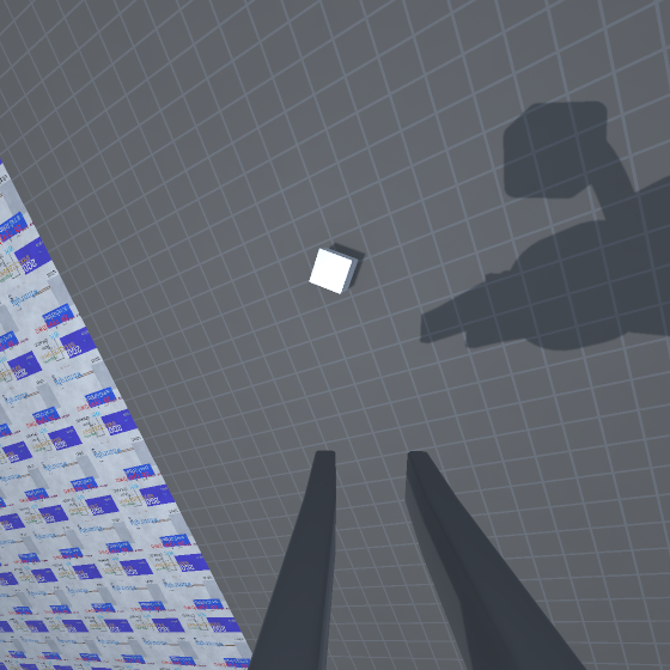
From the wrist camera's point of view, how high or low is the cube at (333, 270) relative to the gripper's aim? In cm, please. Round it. up 8 centimetres
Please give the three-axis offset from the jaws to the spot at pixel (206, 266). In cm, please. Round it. left 12 centimetres, up 8 centimetres, forward 18 centimetres
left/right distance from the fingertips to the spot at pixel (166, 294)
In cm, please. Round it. left 17 centimetres
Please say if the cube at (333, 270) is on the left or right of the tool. left
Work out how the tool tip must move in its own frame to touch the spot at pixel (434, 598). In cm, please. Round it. right 8 centimetres, down 24 centimetres, forward 15 centimetres
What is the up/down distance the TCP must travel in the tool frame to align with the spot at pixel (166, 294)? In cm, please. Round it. up 5 centimetres
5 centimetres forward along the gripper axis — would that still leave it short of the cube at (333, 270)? yes
